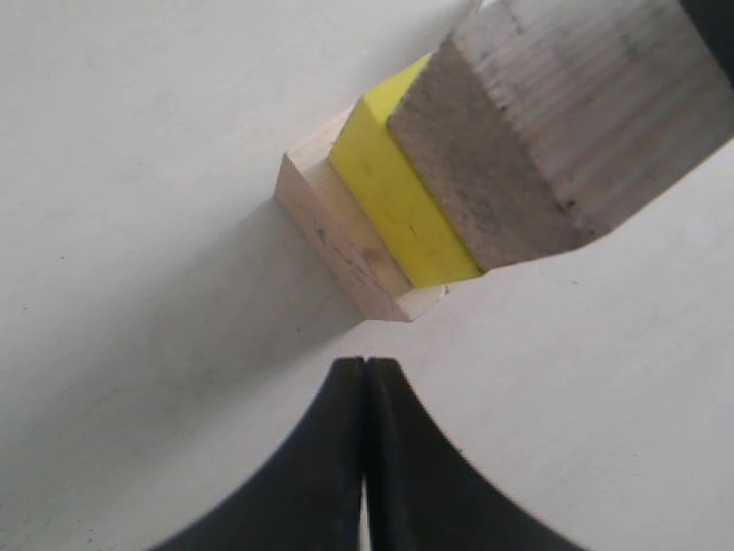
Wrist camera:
- pixel (522,254) depth (from camera): 0.133m
- pixel (666,94) depth (from camera): 0.116m
- pixel (693,137) depth (from camera): 0.116m
- pixel (251,496) depth (from camera): 0.069m
